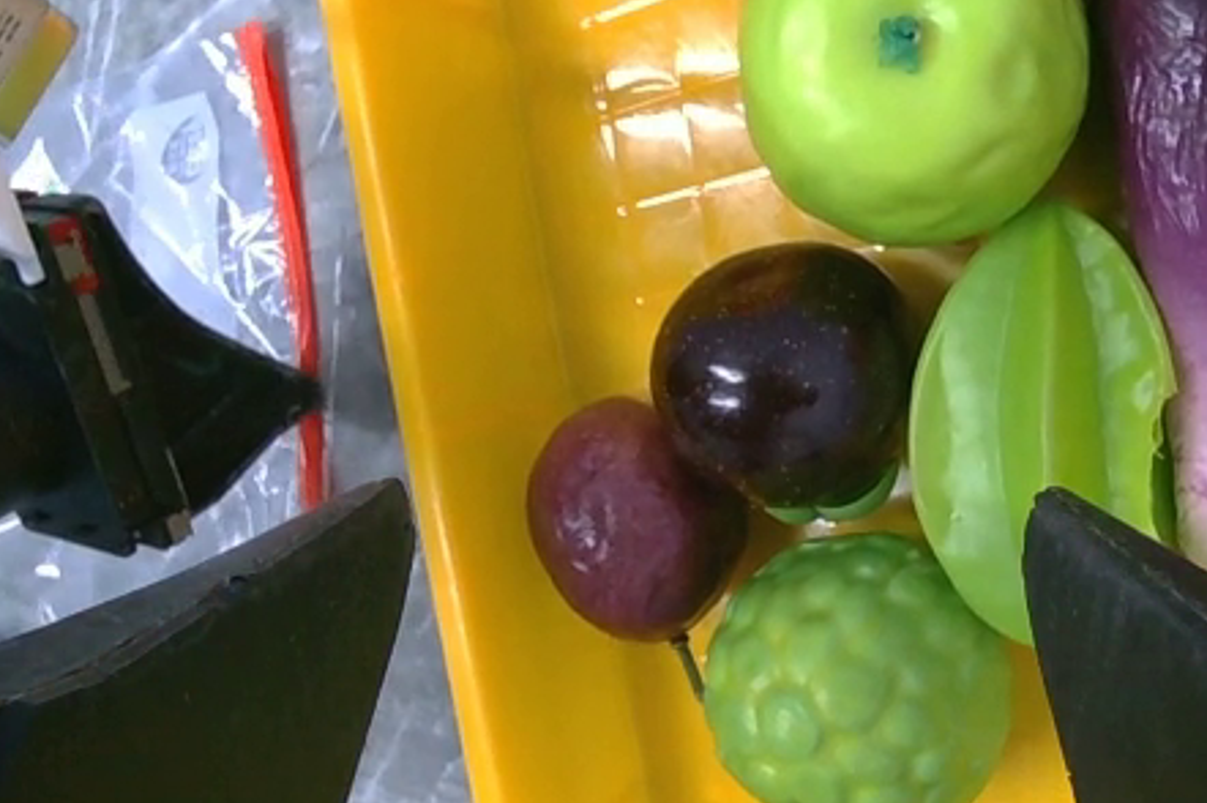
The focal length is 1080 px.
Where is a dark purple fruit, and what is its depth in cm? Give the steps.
Location: (637, 539)
Opposite edges: (546, 443), (708, 605)
Apparent span = sqrt((708 - 546)**2 + (605 - 443)**2) = 229 px
Real span ~ 6.1 cm
Distance = focal length * real span / apparent span = 1080 * 6.1 / 229 = 28.8 cm
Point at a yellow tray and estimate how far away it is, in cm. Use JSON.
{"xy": [552, 157], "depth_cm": 32.8}
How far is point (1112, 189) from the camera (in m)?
0.25
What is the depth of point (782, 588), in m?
0.25
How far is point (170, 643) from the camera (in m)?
0.09
